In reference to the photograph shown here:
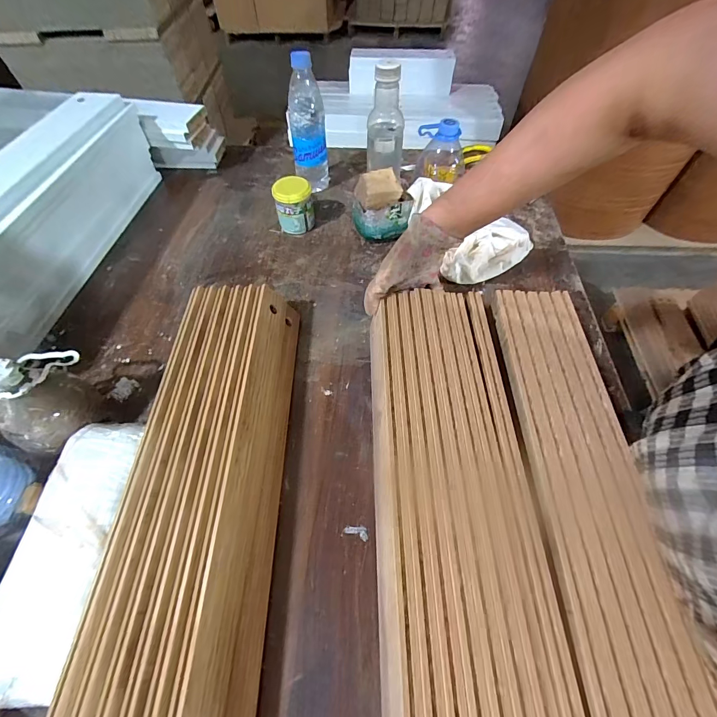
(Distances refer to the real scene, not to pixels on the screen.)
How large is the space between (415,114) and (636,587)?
186.2cm

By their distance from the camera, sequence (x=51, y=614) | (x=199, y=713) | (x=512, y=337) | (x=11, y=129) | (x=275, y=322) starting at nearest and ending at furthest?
(x=199, y=713) → (x=51, y=614) → (x=512, y=337) → (x=275, y=322) → (x=11, y=129)

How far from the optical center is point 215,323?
431mm

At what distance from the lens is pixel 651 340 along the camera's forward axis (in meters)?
1.23

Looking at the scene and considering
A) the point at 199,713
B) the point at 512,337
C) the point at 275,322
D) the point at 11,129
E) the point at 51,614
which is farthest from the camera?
the point at 11,129

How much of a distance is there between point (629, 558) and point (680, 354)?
47.96 inches

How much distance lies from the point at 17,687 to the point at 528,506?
429 millimetres

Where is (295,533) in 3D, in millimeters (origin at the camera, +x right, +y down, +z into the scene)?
(-66, 186, 368)

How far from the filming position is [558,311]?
0.43 meters

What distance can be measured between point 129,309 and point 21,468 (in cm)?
25.3

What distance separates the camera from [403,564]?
0.29m

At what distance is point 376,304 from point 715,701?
431 millimetres

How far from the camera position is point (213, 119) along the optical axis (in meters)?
2.00

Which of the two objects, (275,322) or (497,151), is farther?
(275,322)

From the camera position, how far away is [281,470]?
1.306 feet

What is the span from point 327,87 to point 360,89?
185 millimetres

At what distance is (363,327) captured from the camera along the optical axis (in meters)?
0.51

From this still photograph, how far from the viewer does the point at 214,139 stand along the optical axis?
733mm

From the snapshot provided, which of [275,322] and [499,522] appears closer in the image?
[499,522]

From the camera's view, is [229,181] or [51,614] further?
[229,181]

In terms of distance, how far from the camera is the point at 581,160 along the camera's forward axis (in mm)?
305

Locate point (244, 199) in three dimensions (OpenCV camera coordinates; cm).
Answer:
(-22.4, -31.4, 68.3)

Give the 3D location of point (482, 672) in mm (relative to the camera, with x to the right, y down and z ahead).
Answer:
(92, 231, 256)
